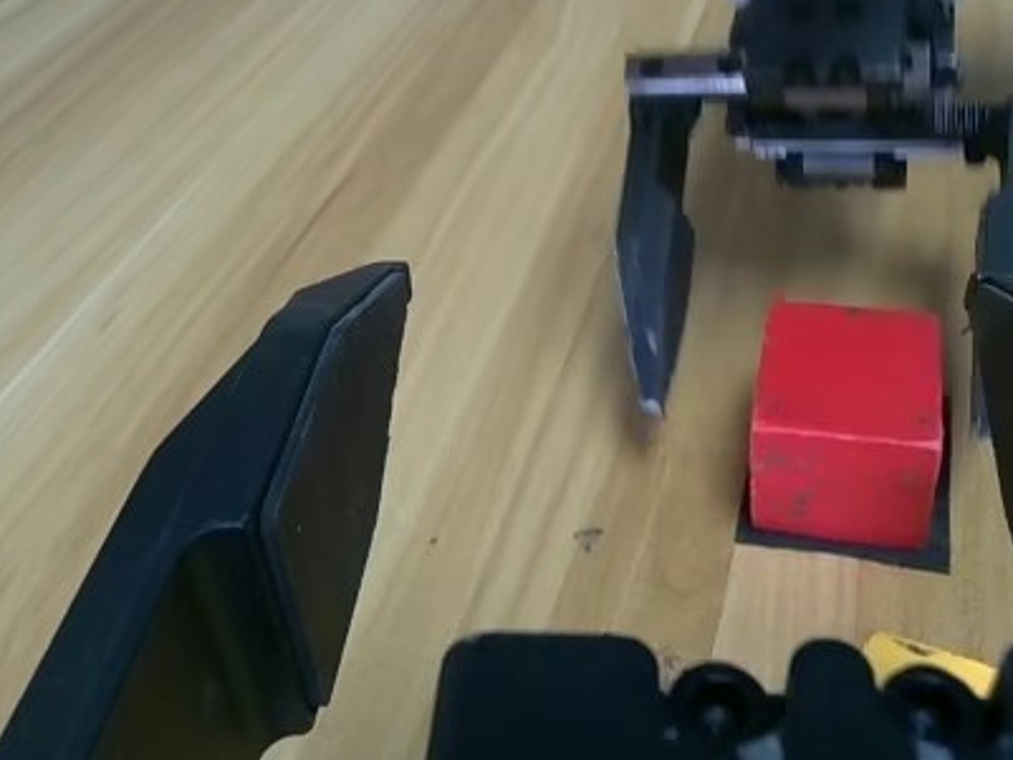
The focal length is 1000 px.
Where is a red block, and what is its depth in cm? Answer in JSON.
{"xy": [845, 445], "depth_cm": 20.3}
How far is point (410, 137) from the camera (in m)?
0.38
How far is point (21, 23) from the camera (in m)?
0.51
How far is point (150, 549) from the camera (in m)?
0.07
